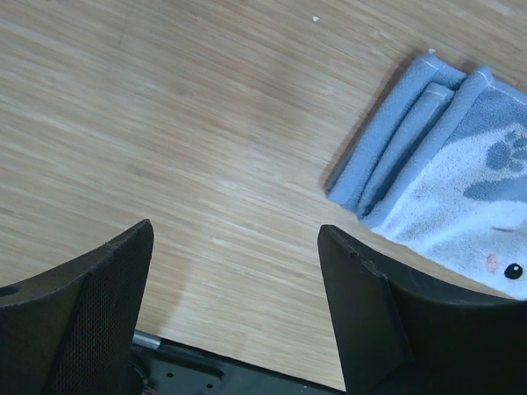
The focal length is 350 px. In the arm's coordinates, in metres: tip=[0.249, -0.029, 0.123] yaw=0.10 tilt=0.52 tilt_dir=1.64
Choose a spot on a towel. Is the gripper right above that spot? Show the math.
Towel: at (432, 176)
Going straight down, the gripper lands at: (238, 158)
Gap right in the image ≈ 0.138 m
Gap up in the image ≈ -0.008 m
Image right, in the arm's axes = (cos(yaw), sin(yaw)) = (cos(0.10), sin(0.10)) = (0.995, 0.100)
Image up, in the arm's axes = (-sin(yaw), cos(yaw)) = (-0.100, 0.995)
Move = gap right * image right + gap up * image up = 0.138 * (0.995, 0.100) + (-0.008) * (-0.100, 0.995) = (0.138, 0.006) m
Goal = tip + move = (0.249, -0.029) + (0.138, 0.006) = (0.387, -0.023) m
Length of the move = sqrt(0.138^2 + 0.006^2) = 0.138 m
Lined up (within 0.02 m)? 0.138 >= 0.02, so no
